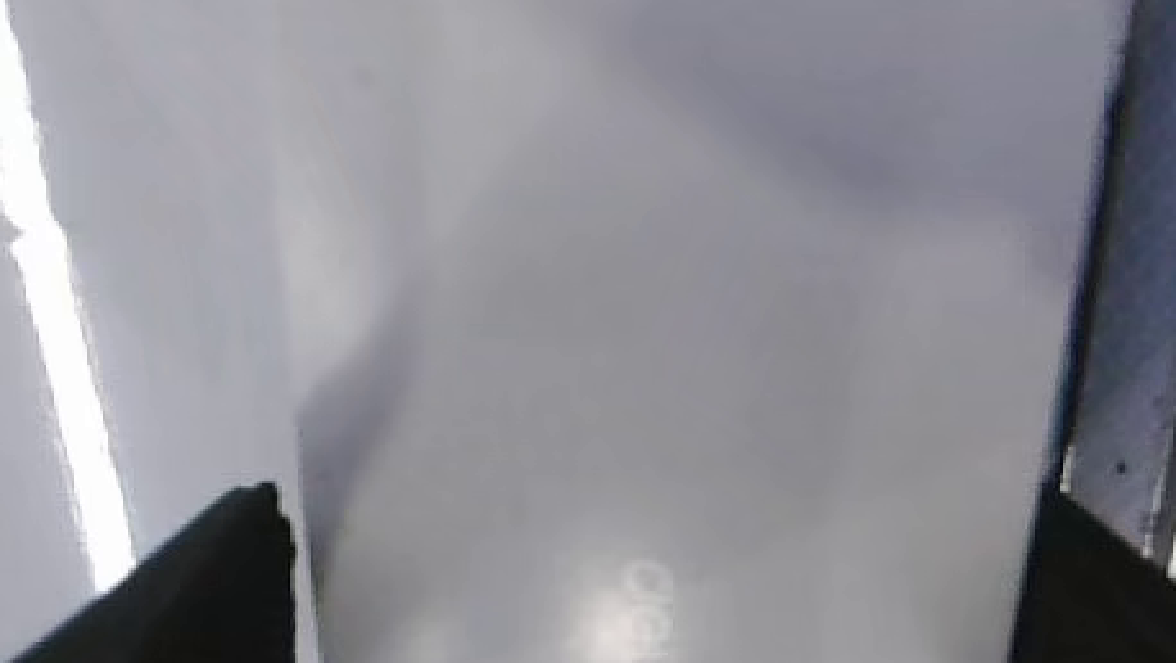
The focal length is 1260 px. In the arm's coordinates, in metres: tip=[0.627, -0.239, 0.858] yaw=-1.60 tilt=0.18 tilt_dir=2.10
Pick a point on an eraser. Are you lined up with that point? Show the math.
Eraser: pixel (684, 317)
Where the gripper would land: (625, 561)
Error right in the picture ≈ 0.005 m
Error up in the picture ≈ 0.032 m
Picture right, in the arm's axes = (cos(yaw), sin(yaw)) = (cos(-1.60), sin(-1.60)) = (-0.029, -1.000)
Picture up, in the arm's axes = (-sin(yaw), cos(yaw)) = (1.000, -0.029)
Move = error right × picture right + error up × picture up = 0.005 × (-0.029, -1.000) + 0.032 × (1.000, -0.029) = (0.032, -0.006) m
New position = tip + move = (0.627, -0.239) + (0.032, -0.006) = (0.659, -0.245) m
Length of the move = √(0.032² + (-0.006)²) = 0.033 m
Lined up (within 0.02 m)? 0.033 ≥ 0.02, so no
